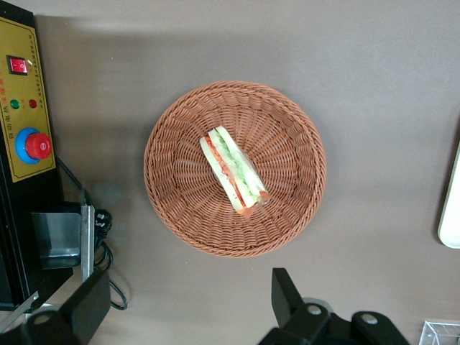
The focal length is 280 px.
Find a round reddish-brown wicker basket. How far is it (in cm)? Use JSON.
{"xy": [172, 208], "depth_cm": 49.2}
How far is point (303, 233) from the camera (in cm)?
52.6
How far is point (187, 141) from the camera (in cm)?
48.1
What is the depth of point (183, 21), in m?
0.44
